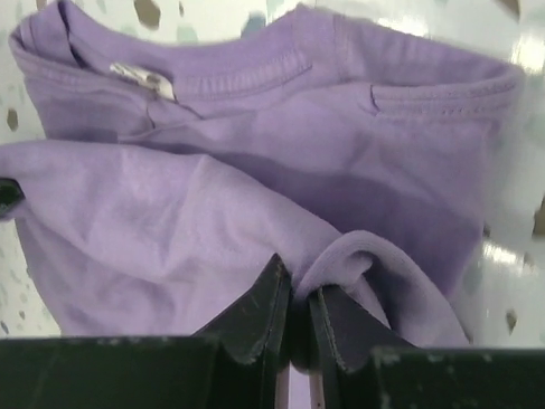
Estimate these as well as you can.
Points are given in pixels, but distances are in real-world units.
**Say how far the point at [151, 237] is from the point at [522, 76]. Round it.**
approximately 17 cm

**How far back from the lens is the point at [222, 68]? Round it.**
approximately 22 cm

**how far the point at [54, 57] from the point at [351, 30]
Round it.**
approximately 19 cm

